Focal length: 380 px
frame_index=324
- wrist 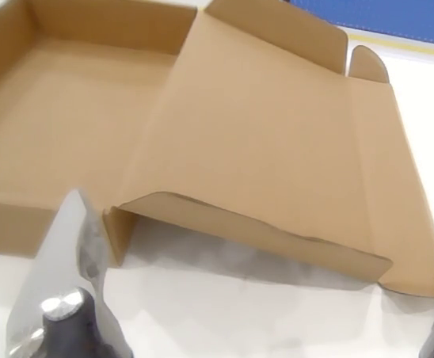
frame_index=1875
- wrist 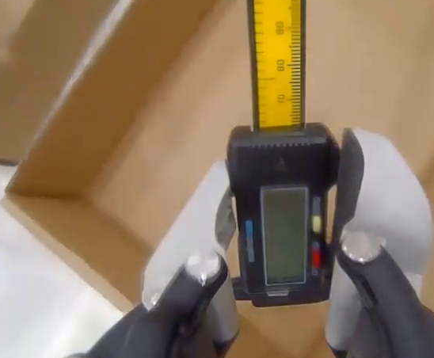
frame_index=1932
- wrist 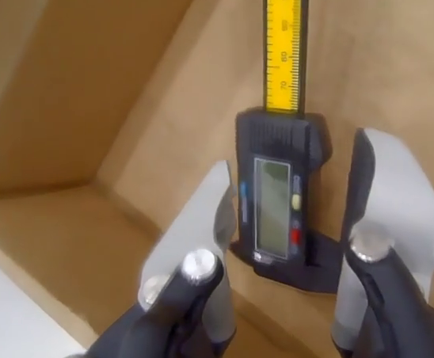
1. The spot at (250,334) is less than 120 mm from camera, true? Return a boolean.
False
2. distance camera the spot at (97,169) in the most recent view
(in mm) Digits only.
202
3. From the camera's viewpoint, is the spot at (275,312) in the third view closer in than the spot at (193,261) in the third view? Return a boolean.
False
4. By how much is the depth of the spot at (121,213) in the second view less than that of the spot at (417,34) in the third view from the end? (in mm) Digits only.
1884
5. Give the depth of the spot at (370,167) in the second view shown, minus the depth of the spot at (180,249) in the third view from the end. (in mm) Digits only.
-226
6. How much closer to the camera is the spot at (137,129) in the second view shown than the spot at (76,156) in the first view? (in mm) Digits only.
86
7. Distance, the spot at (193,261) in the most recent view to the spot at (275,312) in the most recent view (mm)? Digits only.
102
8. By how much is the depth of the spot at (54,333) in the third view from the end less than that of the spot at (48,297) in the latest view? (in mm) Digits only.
55
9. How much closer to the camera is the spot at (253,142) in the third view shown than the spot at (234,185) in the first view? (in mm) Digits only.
160
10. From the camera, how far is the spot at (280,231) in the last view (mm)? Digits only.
142
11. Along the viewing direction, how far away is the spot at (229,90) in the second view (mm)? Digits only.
281
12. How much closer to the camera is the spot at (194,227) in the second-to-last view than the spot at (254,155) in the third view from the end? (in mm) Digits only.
225
